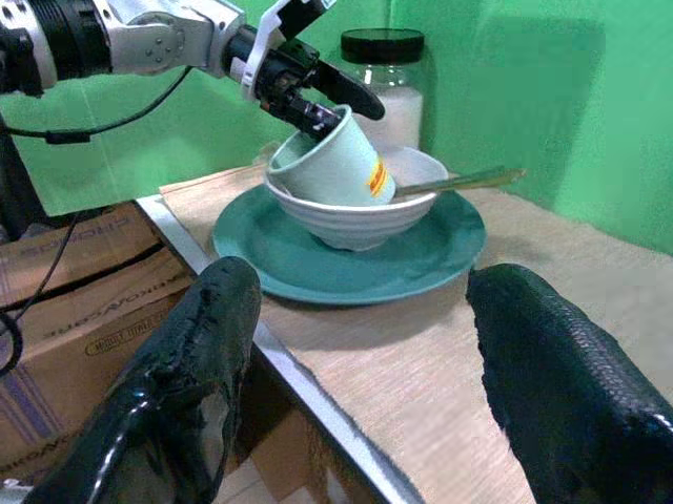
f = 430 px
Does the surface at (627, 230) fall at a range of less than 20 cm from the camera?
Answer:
No.
